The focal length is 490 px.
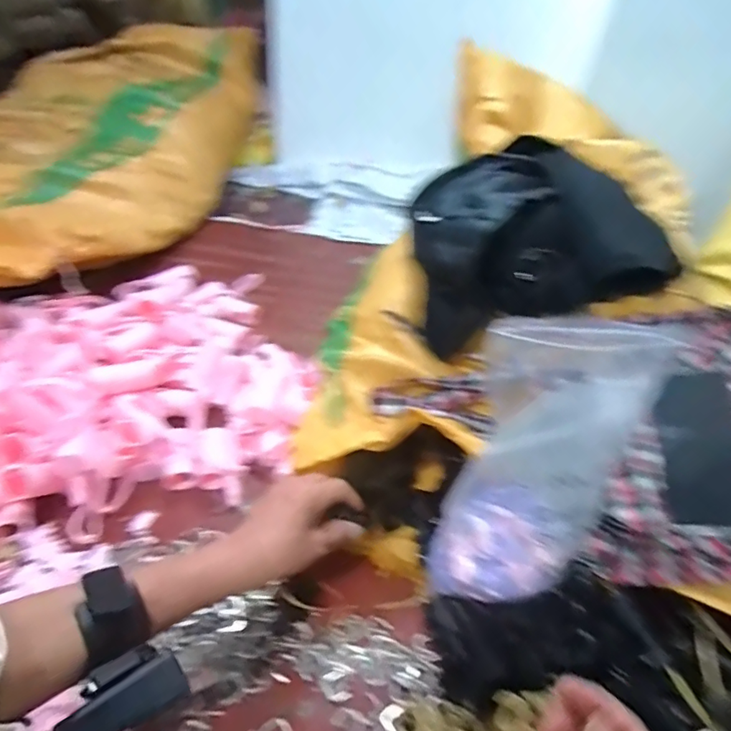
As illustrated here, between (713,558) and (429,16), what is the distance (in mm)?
1421

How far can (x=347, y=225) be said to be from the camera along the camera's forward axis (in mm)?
1020

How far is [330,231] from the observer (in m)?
1.004

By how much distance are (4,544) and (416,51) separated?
4.849ft

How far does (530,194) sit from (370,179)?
583mm

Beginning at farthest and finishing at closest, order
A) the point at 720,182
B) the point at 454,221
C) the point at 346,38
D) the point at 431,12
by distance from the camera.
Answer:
the point at 431,12 → the point at 346,38 → the point at 720,182 → the point at 454,221

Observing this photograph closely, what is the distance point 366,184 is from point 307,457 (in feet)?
2.570

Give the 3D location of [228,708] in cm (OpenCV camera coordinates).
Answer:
(-10.6, 26.7, 38.3)

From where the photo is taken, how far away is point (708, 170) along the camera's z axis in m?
1.011

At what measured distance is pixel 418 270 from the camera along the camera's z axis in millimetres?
596

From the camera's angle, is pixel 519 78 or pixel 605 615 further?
pixel 519 78

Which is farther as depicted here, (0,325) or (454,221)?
(0,325)

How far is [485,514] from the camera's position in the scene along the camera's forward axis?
0.428 m

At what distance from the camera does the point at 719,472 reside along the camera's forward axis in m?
0.554

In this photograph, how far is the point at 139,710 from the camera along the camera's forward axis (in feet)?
1.224

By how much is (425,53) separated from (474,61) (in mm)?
688

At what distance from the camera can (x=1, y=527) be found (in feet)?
1.494

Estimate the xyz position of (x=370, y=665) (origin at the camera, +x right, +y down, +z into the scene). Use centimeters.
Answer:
(0.4, 25.1, 41.2)

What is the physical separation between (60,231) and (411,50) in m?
1.138

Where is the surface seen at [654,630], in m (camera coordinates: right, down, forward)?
(0.233, 0.214, 0.397)

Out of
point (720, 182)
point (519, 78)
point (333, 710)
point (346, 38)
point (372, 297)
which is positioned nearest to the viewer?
point (333, 710)

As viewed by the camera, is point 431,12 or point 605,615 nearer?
point 605,615

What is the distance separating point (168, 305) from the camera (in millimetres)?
670
